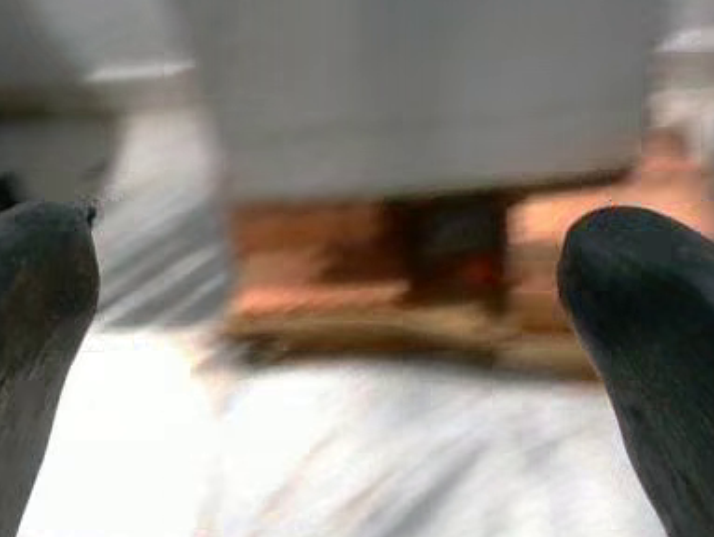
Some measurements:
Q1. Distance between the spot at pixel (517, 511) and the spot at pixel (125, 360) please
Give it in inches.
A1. About 20.3 inches, straight-line.

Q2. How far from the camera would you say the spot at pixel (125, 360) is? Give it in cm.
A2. 99.3 centimeters from the camera.

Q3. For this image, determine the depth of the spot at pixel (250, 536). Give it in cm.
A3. It's about 83.1 centimeters away.

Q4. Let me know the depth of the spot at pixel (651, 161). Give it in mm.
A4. 886 millimeters.

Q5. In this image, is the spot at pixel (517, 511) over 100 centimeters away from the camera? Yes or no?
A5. no

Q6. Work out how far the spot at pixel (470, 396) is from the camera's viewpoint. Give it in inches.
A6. Its depth is about 36.1 inches.

